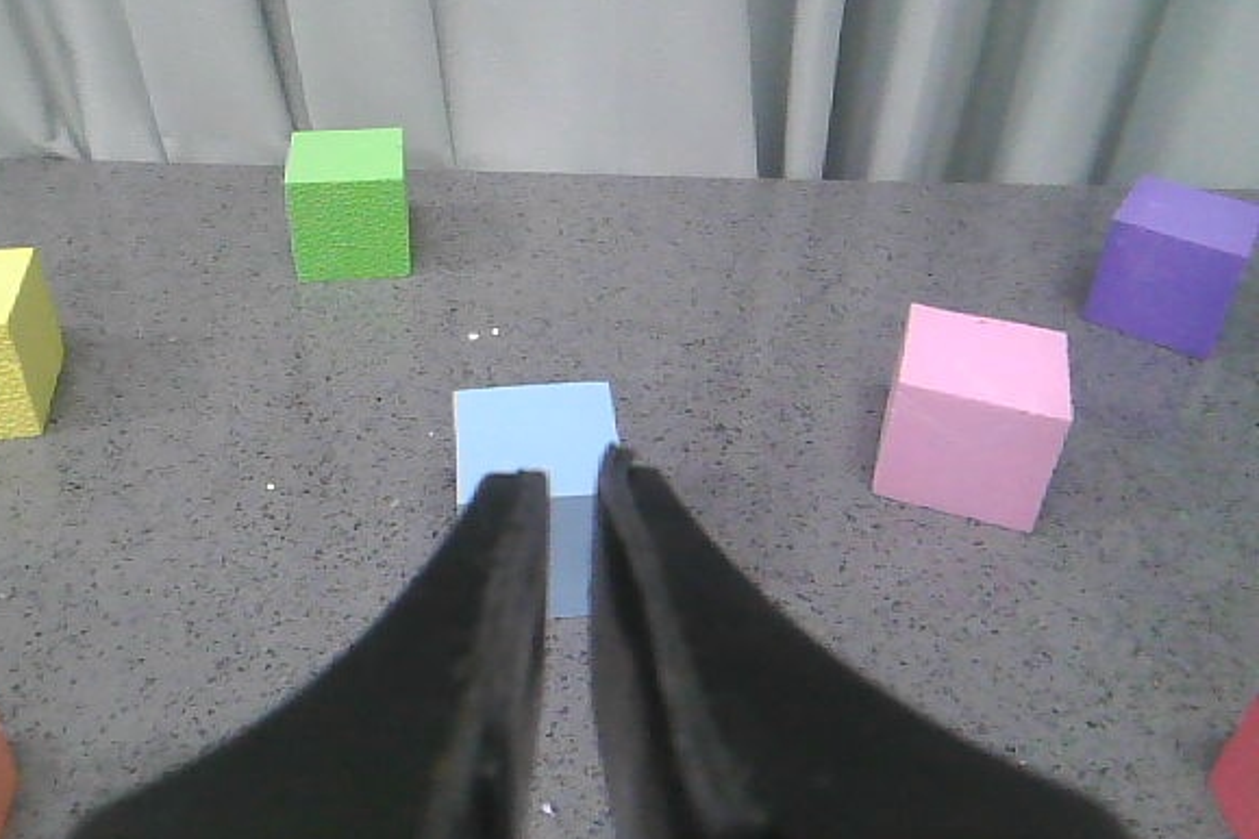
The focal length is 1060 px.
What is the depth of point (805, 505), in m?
0.44
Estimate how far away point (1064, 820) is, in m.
0.06
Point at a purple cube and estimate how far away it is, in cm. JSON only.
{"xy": [1179, 246], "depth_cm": 51.1}
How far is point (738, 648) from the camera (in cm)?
7.9
